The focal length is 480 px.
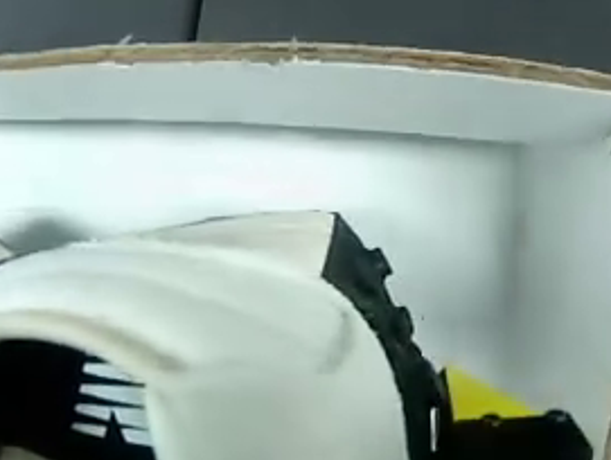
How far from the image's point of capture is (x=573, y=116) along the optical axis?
0.352 feet

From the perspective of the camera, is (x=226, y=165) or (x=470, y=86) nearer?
(x=470, y=86)

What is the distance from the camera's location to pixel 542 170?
0.164m

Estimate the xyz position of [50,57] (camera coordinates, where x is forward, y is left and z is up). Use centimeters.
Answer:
(10.9, 7.1, 4.4)

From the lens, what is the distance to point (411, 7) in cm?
19.1

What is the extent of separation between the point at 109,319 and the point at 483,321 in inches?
6.44

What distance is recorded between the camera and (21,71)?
0.112 meters

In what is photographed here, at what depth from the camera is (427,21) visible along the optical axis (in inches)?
7.49

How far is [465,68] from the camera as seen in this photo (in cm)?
9.4

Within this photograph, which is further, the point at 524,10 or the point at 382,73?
the point at 524,10

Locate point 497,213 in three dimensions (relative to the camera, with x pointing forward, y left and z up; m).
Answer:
(0.189, -0.080, 0.007)

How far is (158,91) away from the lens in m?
0.131

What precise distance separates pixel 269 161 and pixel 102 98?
3.27 inches

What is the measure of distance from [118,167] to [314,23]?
0.375 ft

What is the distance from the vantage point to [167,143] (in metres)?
0.211

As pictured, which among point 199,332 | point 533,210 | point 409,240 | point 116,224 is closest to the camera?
point 199,332

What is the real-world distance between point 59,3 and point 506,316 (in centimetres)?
28.3

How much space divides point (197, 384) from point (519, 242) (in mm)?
161

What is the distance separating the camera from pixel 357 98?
122 millimetres

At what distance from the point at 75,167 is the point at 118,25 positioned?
2.92 inches

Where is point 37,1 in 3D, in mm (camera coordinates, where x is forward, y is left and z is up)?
(224, 165, 127)

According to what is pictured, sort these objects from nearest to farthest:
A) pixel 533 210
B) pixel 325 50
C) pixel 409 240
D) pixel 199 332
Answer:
pixel 199 332, pixel 325 50, pixel 533 210, pixel 409 240

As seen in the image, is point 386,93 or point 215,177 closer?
point 386,93
